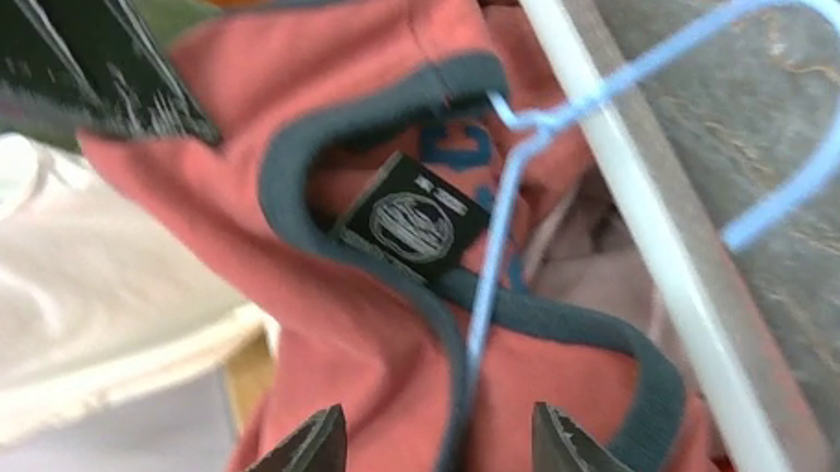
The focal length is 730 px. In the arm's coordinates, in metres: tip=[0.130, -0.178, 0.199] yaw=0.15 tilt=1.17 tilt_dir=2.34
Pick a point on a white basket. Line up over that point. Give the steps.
White basket: pixel (765, 423)
Where the gripper would land: (688, 394)
Offset right in the picture ≈ 0.017 m
Offset up in the picture ≈ -0.007 m
Picture right, in the arm's axes = (cos(yaw), sin(yaw)) = (cos(0.15), sin(0.15)) = (0.989, 0.149)
Picture up, in the arm's axes = (-sin(yaw), cos(yaw)) = (-0.149, 0.989)
Move = offset right · picture right + offset up · picture up = 0.017 · (0.989, 0.149) + (-0.007) · (-0.149, 0.989) = (0.018, -0.004) m
New position = tip + move = (0.130, -0.178) + (0.018, -0.004) = (0.148, -0.182) m
Distance to move = √(0.018² + (-0.004)²) = 0.018 m
Already lined up (within 0.02 m)? 0.018 < 0.02, so yes
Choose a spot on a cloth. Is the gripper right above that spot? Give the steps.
Cloth: pixel (52, 305)
Where the gripper would land: (688, 394)
Offset right in the picture ≈ -0.400 m
Offset up in the picture ≈ 0.029 m
Picture right, in the arm's axes = (cos(yaw), sin(yaw)) = (cos(0.15), sin(0.15)) = (0.989, 0.149)
Picture up, in the arm's axes = (-sin(yaw), cos(yaw)) = (-0.149, 0.989)
Move = offset right · picture right + offset up · picture up = -0.400 · (0.989, 0.149) + 0.029 · (-0.149, 0.989) = (-0.400, -0.031) m
New position = tip + move = (0.130, -0.178) + (-0.400, -0.031) = (-0.270, -0.209) m
Distance to move = √((-0.400)² + (-0.031)²) = 0.401 m
Lined up (within 0.02 m)? 0.401 ≥ 0.02, so no
